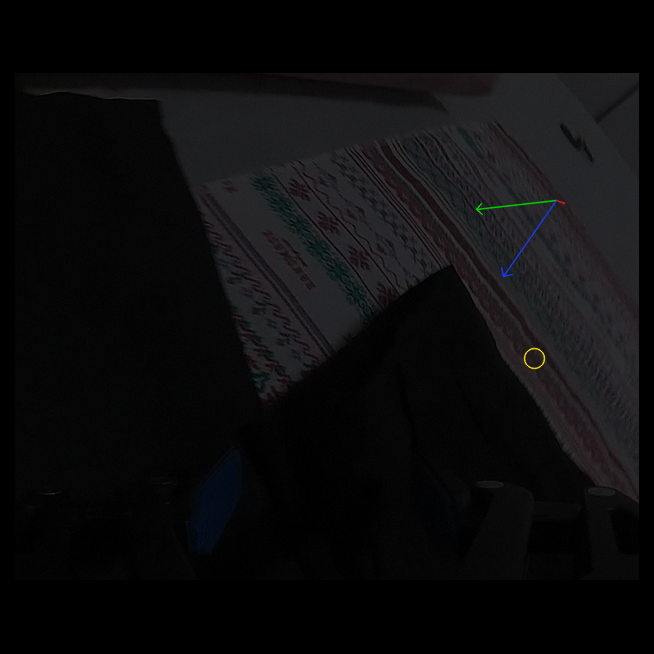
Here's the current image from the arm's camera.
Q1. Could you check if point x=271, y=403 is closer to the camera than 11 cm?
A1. No

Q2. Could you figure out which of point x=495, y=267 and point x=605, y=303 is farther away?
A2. Point x=605, y=303

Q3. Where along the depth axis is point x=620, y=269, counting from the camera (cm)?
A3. 59.8 cm

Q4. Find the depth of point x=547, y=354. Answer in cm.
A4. 38.1 cm

